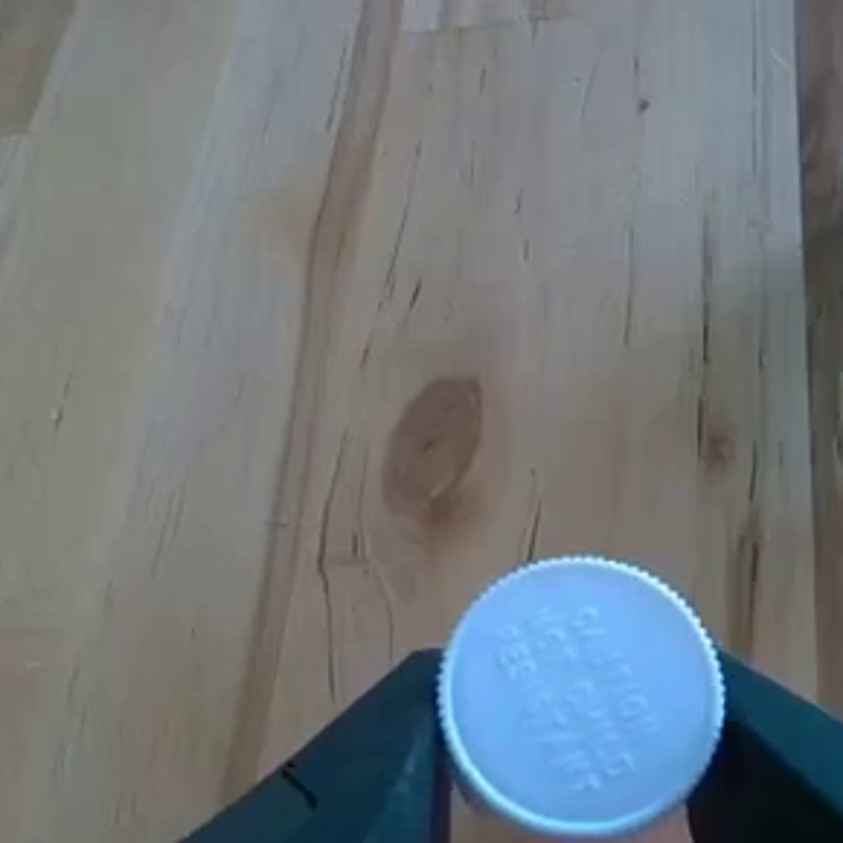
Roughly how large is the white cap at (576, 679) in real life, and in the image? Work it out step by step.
True size ≈ 2.6 cm
Edge pixels: (546, 559), (616, 838)
Apparent size = √((616 − 546)² + (838 − 559)²) = 288 px
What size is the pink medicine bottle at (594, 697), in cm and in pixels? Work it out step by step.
True size ≈ 2.6 cm
Edge pixels: (440, 697), (725, 697)
Apparent size = 725 − 440 = 285 px
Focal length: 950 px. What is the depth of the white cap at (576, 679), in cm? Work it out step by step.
Depth = focal length × true size ÷ apparent size = 950 × 2.6 ÷ 288 = 8.6 cm
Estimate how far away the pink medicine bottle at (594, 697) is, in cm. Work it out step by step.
Depth = focal length × true size ÷ apparent size = 950 × 2.6 ÷ 285 = 8.7 cm
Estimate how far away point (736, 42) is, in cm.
19.4
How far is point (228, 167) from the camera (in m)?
0.21
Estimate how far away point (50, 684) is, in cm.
16.7
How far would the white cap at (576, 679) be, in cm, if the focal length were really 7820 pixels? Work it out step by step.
Depth = focal length × true size ÷ apparent size = 7820 × 2.6 ÷ 288 = 70.6 cm
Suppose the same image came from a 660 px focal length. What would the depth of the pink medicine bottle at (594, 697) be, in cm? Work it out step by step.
Depth = focal length × true size ÷ apparent size = 660 × 2.6 ÷ 285 = 6.0 cm
